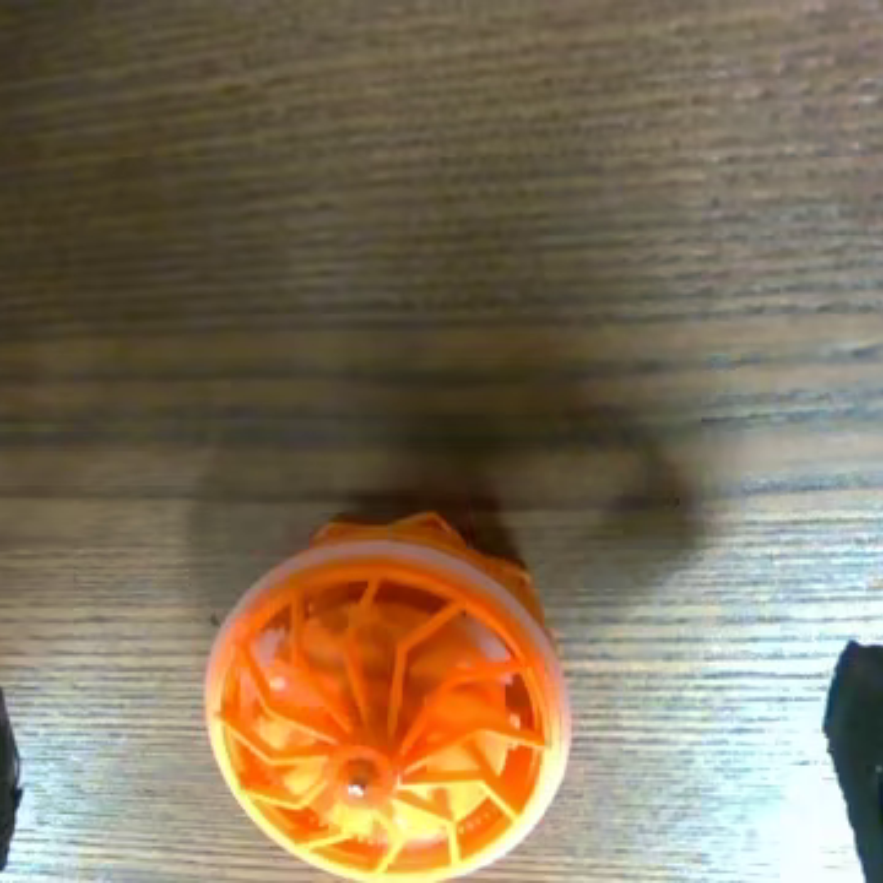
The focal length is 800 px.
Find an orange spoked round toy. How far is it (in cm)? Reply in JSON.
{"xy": [391, 734], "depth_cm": 10.3}
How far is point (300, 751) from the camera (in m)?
0.11
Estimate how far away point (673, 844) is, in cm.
13.2
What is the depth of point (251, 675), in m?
0.11
